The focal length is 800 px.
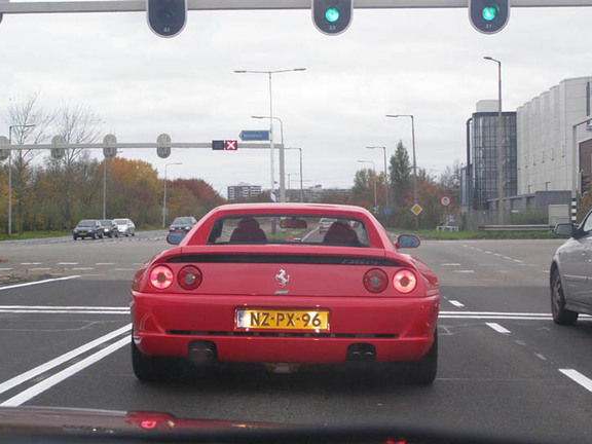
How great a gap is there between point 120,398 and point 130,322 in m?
4.26

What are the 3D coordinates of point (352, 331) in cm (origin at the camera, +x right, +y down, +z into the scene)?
(36, 71, 514)

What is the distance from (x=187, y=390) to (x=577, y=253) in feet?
16.5

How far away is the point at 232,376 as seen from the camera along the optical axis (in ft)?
20.5

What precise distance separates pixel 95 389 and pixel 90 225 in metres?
50.4

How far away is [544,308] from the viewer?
1142cm

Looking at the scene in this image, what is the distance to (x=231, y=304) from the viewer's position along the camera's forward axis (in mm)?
5183

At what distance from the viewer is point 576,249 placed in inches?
349

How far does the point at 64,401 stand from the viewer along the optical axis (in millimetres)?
5316

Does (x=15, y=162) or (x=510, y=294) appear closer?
(x=510, y=294)

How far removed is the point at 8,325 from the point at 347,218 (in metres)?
4.76

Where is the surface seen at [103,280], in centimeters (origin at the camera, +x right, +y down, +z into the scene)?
(-402, 121, 1657)

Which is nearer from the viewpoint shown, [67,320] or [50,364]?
[50,364]

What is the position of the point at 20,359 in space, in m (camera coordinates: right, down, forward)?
(-2.42, 1.20, 6.96)

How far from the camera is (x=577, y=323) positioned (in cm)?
977

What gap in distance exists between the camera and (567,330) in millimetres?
9031

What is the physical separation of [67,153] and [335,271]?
6939cm

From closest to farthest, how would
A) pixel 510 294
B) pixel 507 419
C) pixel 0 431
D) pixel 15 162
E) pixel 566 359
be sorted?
pixel 0 431 < pixel 507 419 < pixel 566 359 < pixel 510 294 < pixel 15 162

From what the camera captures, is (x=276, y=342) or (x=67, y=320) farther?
(x=67, y=320)

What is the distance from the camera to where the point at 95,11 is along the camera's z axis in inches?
516

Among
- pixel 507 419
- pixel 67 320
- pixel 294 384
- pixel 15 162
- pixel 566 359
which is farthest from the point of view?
pixel 15 162

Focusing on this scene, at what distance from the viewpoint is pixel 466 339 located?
8247mm

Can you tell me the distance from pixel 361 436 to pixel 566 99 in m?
77.6
